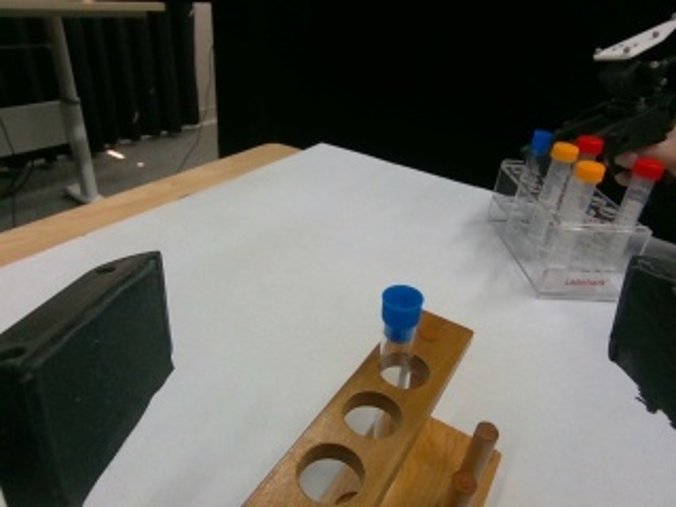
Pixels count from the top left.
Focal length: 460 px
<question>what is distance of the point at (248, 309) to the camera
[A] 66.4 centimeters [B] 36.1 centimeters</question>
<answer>[B]</answer>
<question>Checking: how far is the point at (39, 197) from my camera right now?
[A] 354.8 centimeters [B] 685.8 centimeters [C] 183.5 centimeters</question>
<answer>[C]</answer>
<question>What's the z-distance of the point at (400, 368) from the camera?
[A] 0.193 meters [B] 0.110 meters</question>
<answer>[A]</answer>
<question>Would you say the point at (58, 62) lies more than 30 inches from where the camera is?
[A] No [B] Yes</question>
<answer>[B]</answer>
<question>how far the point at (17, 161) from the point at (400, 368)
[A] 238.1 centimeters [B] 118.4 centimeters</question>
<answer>[A]</answer>
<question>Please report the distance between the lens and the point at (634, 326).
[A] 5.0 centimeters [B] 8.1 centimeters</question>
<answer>[B]</answer>
